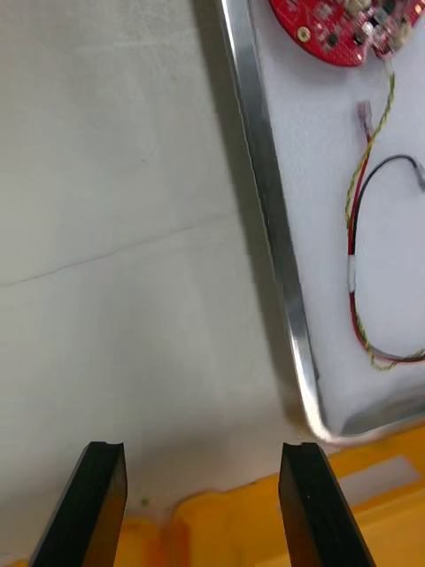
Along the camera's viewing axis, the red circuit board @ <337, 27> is 0.16 meters out.
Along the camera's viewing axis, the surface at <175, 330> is 0.21 meters out.
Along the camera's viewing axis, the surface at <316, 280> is 0.23 meters out.
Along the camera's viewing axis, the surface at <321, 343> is 0.24 meters out.
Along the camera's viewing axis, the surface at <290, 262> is 0.20 meters out.
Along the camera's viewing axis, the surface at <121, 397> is 0.22 meters out.
